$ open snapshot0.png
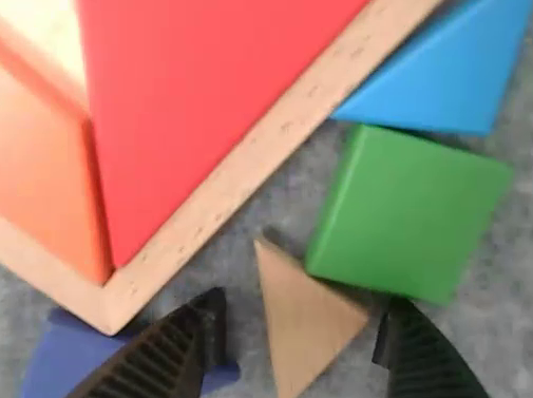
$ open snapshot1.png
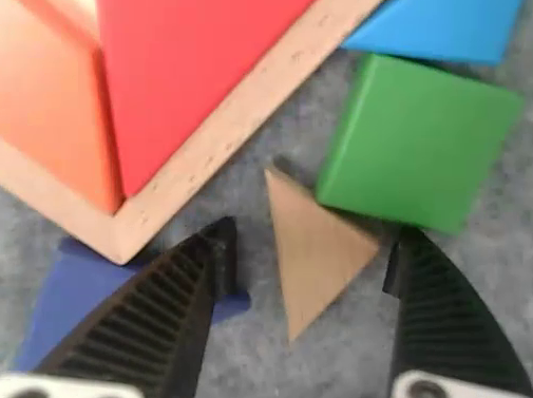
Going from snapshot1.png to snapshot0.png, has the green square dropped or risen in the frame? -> Dropped.
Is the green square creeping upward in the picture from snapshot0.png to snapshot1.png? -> Yes.
